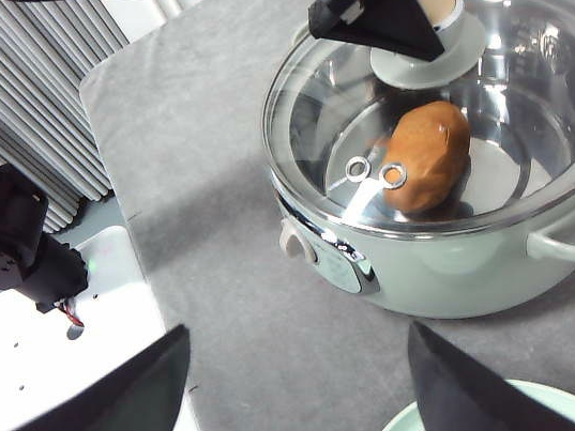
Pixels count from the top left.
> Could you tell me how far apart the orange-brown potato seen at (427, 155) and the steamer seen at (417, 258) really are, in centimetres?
They're about 8.9 cm apart.
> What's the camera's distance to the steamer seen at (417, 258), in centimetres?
Somewhere near 28.3 cm.
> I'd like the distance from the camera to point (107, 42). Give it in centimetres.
It's about 140.4 cm away.
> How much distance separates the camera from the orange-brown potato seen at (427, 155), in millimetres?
Roughly 338 mm.
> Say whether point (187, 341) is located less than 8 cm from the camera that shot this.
No.
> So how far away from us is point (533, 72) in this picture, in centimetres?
Maybe 36.4 cm.
